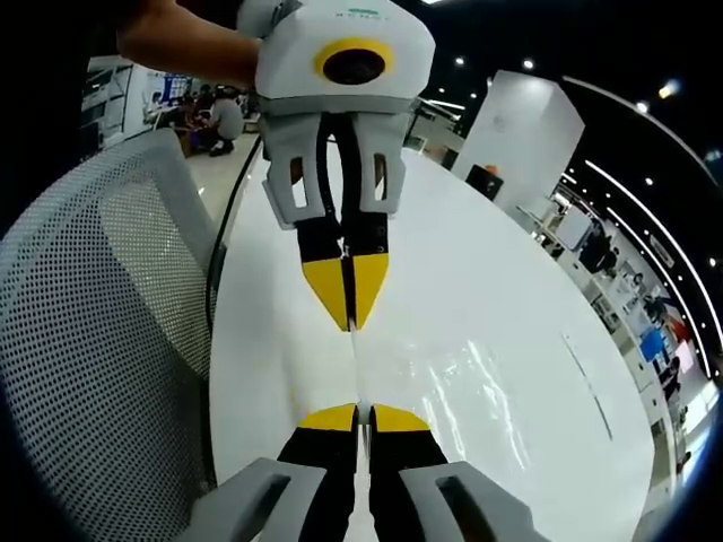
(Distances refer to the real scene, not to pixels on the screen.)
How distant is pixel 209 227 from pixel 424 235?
1.158 feet

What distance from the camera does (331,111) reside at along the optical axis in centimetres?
9.9

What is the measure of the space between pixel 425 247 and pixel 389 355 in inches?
8.97

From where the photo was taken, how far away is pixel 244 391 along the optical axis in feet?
0.477

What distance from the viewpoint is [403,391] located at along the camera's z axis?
190 millimetres

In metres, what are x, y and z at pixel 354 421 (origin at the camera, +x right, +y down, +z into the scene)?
(-0.003, 0.057, 0.088)

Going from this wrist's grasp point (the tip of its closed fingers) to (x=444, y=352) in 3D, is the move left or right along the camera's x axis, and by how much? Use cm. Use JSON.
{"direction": "right", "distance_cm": 7.6}

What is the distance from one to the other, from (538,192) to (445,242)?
2185 millimetres

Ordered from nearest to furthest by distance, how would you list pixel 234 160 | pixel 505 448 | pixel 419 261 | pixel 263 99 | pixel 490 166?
pixel 263 99 → pixel 505 448 → pixel 419 261 → pixel 490 166 → pixel 234 160

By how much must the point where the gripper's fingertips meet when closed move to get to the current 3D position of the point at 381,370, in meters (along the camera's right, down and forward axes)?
(0.005, 0.018, 0.070)

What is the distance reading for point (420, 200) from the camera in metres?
0.569

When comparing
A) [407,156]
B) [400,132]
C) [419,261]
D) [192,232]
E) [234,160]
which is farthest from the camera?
[234,160]

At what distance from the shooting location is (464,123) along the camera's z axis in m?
2.557

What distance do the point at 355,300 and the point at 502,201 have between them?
99.89 inches

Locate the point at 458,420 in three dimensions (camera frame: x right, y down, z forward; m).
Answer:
(0.088, 0.123, 0.181)

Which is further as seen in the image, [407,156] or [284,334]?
[407,156]

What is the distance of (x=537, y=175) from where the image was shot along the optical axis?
166.2 cm

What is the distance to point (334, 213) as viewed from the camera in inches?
5.14

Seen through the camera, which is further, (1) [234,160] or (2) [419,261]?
(1) [234,160]

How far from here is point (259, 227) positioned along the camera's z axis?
0.281 m

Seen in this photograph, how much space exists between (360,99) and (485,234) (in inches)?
23.34

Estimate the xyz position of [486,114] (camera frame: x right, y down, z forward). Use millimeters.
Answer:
(1293, -1794, 1761)

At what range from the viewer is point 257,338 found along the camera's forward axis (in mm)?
179

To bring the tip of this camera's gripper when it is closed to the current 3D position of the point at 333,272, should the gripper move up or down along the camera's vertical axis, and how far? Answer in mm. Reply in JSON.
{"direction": "up", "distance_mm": 63}

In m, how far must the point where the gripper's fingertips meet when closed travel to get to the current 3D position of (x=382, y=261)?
0.070

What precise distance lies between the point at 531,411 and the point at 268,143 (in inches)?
14.18
